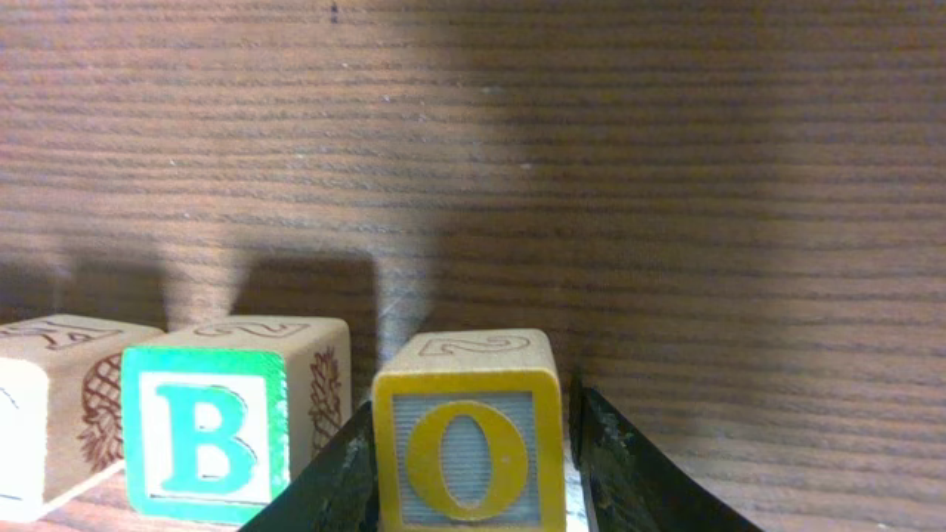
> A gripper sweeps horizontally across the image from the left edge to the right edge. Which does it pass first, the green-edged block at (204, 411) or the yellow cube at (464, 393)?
the green-edged block
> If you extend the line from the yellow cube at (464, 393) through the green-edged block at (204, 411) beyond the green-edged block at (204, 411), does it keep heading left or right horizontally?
left
